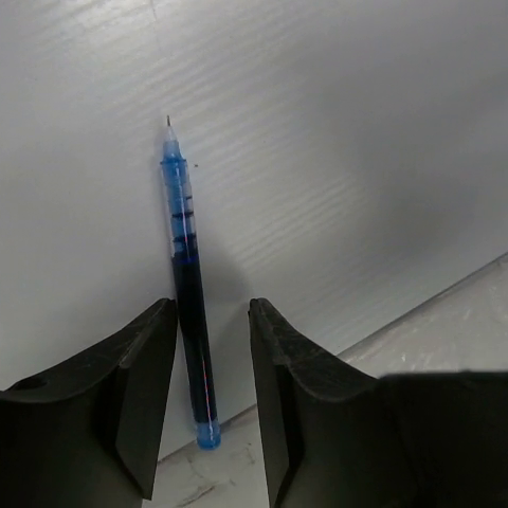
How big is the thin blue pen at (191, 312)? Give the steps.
True size ≈ 12.4 cm
Edge pixels: (168, 116), (208, 448)
Size in the image = √((208 − 168)² + (448 − 116)²) = 334 px
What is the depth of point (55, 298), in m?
0.141
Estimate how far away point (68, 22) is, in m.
0.122
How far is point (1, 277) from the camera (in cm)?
13.6
